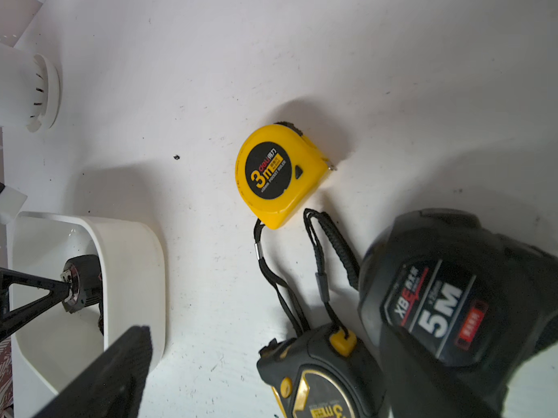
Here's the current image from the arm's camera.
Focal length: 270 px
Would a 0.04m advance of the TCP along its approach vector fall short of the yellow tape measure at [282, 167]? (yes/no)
Yes.
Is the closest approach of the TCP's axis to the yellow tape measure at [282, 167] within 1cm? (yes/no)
No.
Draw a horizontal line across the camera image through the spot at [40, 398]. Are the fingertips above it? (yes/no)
Yes.
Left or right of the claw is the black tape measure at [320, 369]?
right
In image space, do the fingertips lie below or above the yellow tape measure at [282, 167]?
Below.
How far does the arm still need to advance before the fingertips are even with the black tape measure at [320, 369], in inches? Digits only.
1.1
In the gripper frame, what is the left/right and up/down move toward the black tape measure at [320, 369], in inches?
right: 1.2, then down: 2.5
